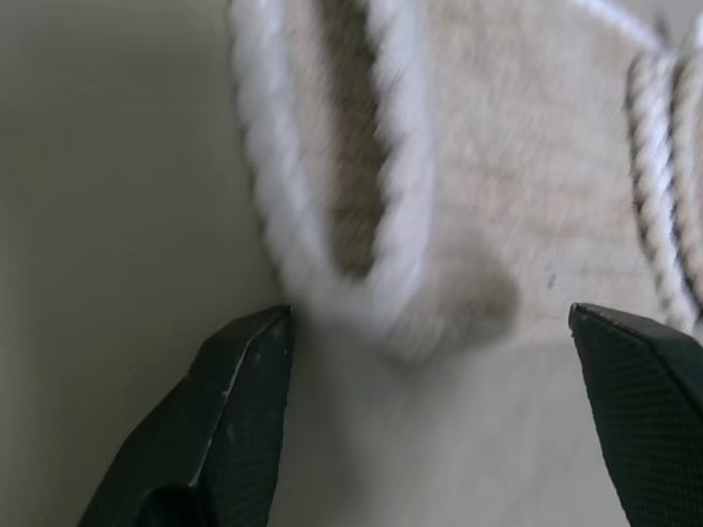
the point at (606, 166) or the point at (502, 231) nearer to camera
point at (502, 231)
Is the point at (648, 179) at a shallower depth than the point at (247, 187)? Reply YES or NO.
NO
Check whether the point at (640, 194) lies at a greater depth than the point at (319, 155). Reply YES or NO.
YES
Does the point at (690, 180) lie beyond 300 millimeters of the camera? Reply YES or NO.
NO
